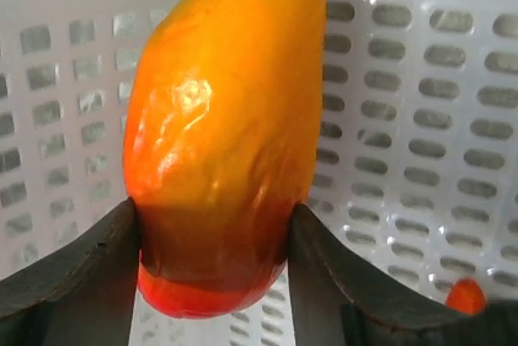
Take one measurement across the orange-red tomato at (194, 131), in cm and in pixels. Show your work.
Real size ≈ 5.2 cm
Edges: (126, 123), (315, 147)
Apparent size = √((315 − 126)² + (147 − 123)²) = 191 px
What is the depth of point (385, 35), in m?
0.139
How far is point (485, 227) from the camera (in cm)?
14.6
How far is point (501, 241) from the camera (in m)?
0.145
